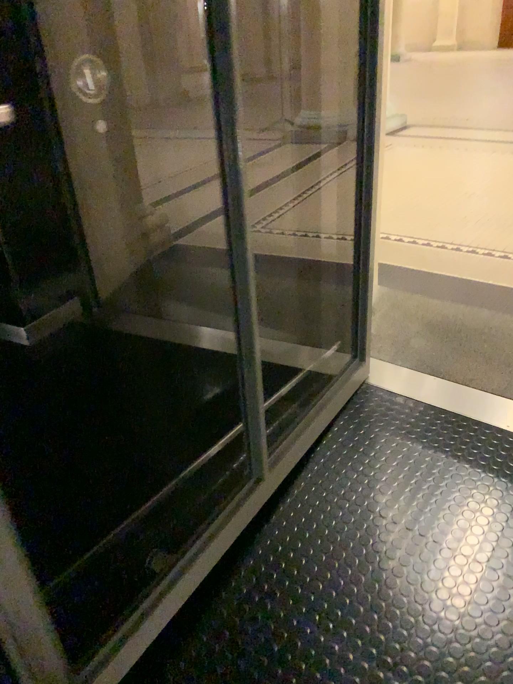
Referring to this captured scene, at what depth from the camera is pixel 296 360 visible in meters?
1.62

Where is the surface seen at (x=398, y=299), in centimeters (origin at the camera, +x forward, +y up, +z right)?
(257, 16, 65)

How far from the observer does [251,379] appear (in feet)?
4.36

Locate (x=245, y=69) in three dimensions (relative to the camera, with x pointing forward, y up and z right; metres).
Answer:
(1.30, 0.61, -0.02)

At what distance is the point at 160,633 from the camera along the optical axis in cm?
127

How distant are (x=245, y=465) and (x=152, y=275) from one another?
0.56 meters

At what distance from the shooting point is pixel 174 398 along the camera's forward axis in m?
1.34

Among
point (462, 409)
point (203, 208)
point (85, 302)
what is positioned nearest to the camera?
point (85, 302)

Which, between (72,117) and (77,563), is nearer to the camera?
(72,117)

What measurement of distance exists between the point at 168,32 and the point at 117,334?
59 cm

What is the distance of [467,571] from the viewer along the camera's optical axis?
4.31 ft

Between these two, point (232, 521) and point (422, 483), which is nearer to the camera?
point (232, 521)

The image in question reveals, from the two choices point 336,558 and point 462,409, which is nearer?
point 336,558

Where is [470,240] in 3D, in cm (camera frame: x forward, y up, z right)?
(312, 52, 118)

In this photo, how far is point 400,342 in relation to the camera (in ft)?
7.28

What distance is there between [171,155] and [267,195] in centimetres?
34

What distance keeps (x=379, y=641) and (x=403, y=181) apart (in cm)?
354

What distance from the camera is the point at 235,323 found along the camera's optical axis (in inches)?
49.1

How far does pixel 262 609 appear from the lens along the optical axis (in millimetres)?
1283

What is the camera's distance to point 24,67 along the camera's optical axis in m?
0.85

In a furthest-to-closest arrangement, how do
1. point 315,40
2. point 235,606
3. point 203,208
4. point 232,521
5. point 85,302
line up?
point 315,40 > point 232,521 > point 235,606 > point 203,208 > point 85,302

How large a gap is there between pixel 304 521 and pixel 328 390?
1.55ft

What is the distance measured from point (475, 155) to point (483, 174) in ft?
1.61
